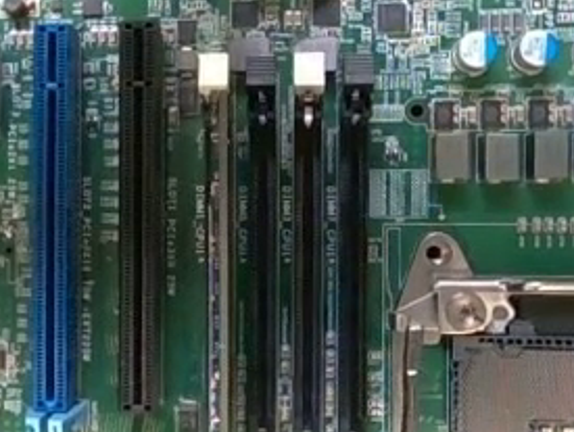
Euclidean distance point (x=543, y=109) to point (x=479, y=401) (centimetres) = 6.7
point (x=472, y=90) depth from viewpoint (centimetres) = 19.4
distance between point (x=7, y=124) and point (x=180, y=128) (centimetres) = 4.3
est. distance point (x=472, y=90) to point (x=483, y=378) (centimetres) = 6.5
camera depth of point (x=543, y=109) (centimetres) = 19.4
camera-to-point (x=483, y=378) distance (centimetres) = 19.3
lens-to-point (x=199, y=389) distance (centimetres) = 19.5
